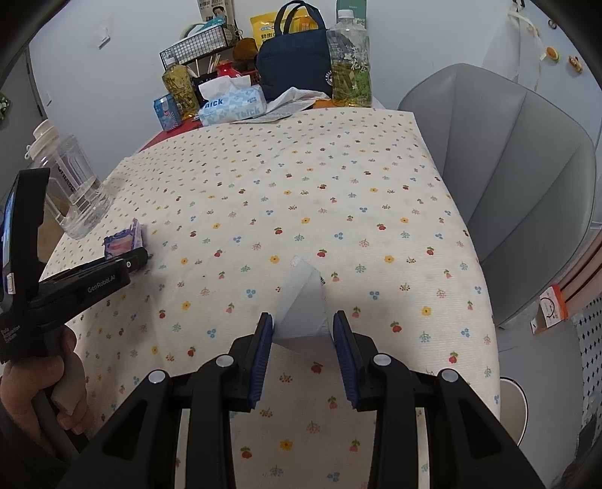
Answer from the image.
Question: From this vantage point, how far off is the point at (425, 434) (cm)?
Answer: 9.1 cm

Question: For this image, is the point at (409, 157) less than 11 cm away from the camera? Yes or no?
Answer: no

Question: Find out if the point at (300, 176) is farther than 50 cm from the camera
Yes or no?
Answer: no

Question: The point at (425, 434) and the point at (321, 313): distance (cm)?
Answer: 10.2 cm

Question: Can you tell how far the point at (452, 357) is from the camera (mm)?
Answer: 118 mm

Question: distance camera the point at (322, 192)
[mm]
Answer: 231 mm

